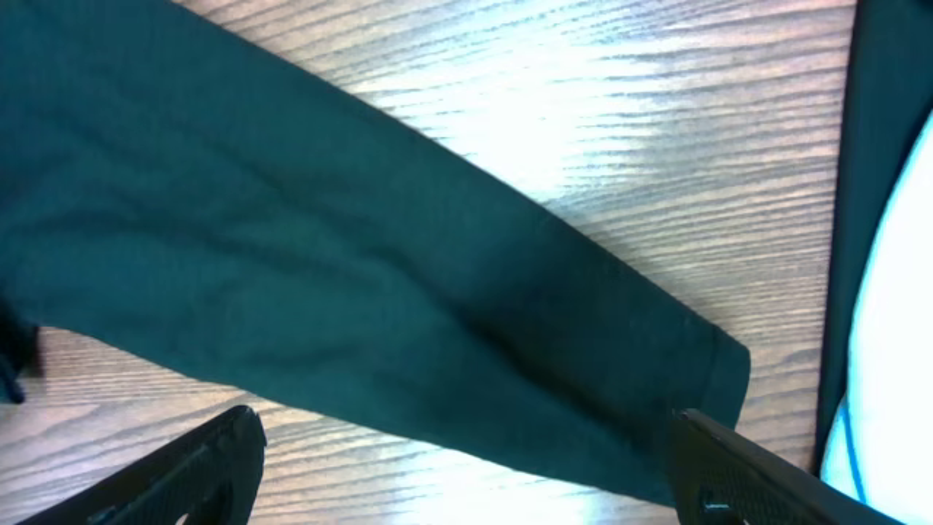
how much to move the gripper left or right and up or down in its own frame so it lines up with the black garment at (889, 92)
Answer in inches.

It's 7.4in right and 2.1in up.

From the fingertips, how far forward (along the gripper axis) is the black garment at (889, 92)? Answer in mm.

148mm or so.

